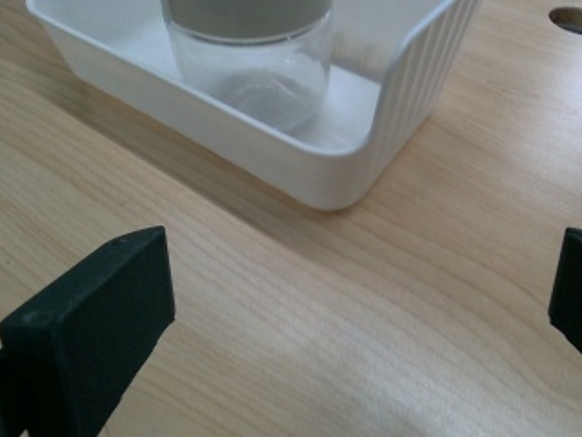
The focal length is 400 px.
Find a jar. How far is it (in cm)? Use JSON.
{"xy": [251, 44], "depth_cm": 16.5}
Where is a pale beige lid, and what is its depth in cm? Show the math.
Location: (228, 20)
Opposite edges: (171, 20), (317, 20)
Size in pixels = 317 - 171 = 146 px
Actual size: about 6.2 cm
Depth = focal length * actual size / size in pixels = 400 * 6.2 / 146 = 17.0 cm
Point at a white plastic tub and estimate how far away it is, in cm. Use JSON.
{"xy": [104, 51], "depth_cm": 19.5}
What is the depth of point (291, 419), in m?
0.144
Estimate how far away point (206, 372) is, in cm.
15.3
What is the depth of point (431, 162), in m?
0.224
